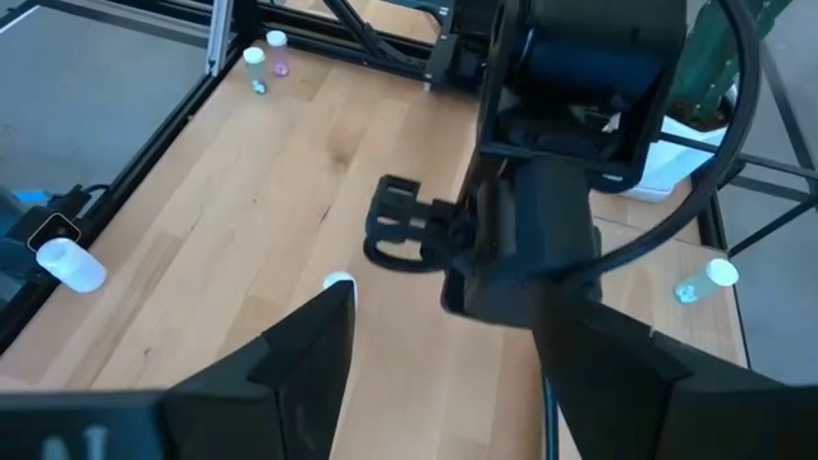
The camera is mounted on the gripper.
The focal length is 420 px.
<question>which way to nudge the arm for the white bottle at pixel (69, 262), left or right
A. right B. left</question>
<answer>B</answer>
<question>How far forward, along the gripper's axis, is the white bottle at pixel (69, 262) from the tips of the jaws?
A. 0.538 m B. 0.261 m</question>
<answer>B</answer>
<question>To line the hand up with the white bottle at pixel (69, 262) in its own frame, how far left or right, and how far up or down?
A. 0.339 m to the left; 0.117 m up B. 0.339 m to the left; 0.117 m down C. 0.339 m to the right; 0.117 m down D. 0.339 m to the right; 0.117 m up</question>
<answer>B</answer>
